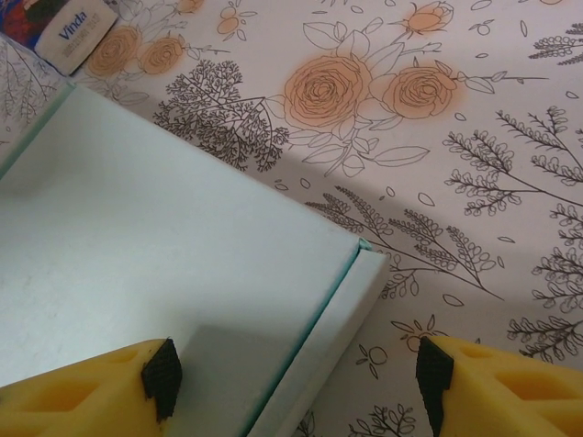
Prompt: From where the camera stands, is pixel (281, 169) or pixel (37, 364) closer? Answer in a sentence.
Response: Between pixel (281, 169) and pixel (37, 364), the one more in the foreground is pixel (37, 364).

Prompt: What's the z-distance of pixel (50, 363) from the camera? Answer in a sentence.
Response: Along the camera's viewing axis, pixel (50, 363) is 10.8 centimetres out.

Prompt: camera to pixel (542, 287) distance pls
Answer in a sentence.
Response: Looking through the camera, pixel (542, 287) is about 11.1 centimetres away.

